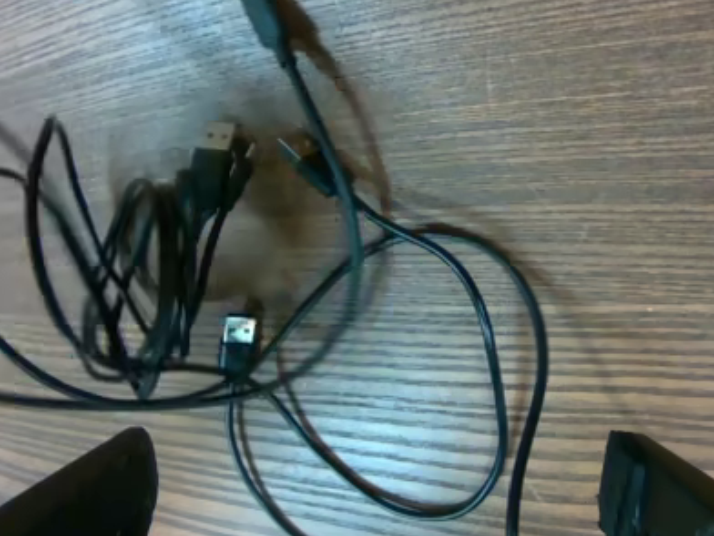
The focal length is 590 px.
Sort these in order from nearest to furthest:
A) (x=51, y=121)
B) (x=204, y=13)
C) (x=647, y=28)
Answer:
(x=647, y=28)
(x=204, y=13)
(x=51, y=121)

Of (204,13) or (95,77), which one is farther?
(95,77)

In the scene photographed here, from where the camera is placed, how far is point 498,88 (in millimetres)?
181

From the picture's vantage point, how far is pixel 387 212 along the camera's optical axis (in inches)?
8.31

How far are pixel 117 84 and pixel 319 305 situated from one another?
129 millimetres

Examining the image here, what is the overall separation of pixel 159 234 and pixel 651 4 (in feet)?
0.654

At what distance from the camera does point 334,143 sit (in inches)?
8.39

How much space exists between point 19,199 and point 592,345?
282 millimetres

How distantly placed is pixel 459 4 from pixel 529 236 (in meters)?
0.076

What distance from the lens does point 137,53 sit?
245mm

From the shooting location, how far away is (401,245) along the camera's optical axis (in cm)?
21.2

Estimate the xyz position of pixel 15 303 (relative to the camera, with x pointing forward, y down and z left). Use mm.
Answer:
(334, 19, 187)

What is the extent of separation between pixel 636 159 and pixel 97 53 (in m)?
0.221

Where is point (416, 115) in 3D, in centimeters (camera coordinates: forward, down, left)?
(19.6, -5.1, -2.0)

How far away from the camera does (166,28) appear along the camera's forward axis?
235 mm

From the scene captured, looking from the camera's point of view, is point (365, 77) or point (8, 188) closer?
point (365, 77)

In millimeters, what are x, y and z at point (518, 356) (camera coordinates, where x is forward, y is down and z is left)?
(203, 30, -56)

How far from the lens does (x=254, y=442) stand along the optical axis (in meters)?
0.276

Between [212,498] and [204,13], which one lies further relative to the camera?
[212,498]

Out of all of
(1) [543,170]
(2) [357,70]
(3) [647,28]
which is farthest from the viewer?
(2) [357,70]

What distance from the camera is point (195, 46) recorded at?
230mm

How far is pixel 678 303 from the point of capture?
0.173 m

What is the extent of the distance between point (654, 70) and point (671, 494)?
0.127 meters
